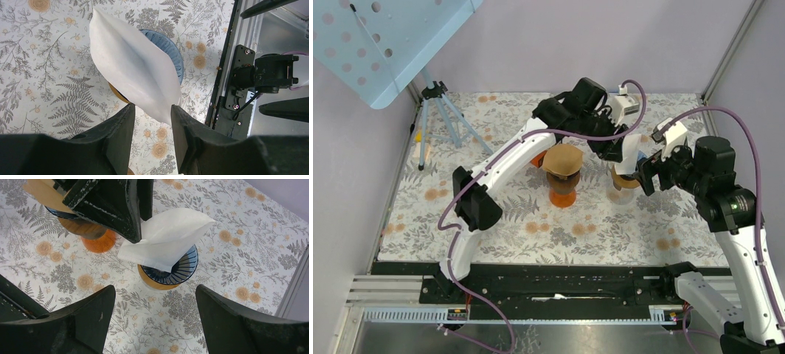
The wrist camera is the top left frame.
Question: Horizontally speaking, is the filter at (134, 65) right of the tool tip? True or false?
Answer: False.

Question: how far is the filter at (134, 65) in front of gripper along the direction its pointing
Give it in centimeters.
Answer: 3.1 cm.

